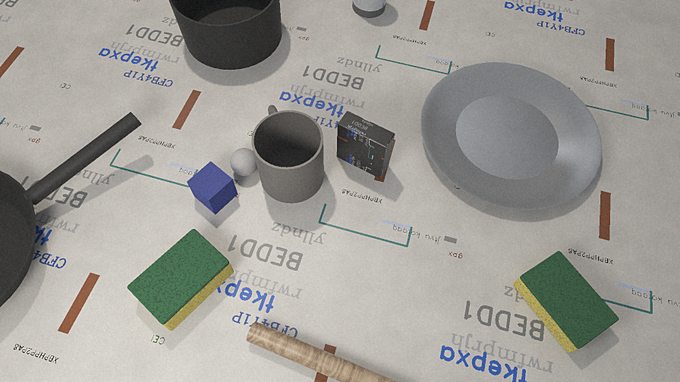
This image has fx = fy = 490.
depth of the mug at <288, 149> It's 72.0 cm away.
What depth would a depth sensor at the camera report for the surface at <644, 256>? About 65.4 cm from the camera.
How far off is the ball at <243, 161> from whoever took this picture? About 67.0 cm from the camera.
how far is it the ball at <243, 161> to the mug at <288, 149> That's roughly 7.7 cm.
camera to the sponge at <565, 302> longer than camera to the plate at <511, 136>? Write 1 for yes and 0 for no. 0
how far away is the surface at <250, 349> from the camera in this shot 58.7 cm, roughly.
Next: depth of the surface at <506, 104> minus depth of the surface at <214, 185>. It's 12.3 cm deeper.
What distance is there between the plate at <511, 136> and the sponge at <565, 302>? Best guess: 26.5 cm.
